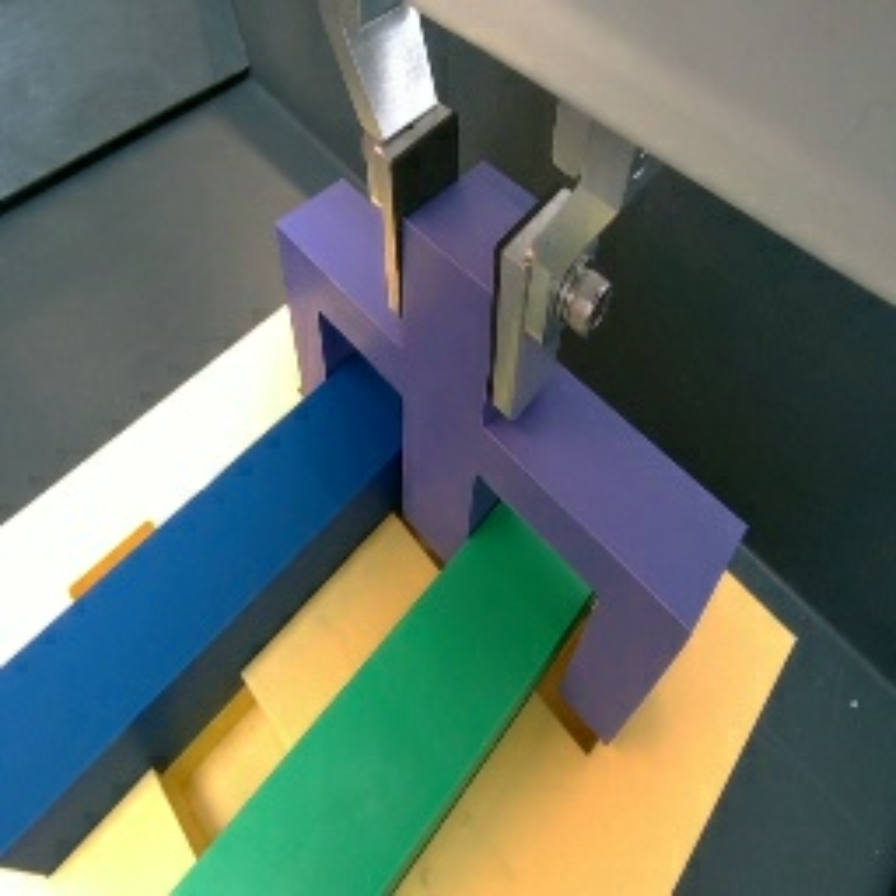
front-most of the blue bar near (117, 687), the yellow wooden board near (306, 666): The blue bar
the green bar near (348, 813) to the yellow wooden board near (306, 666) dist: 5.1 centimetres
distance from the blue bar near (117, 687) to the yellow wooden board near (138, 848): 3.9 centimetres
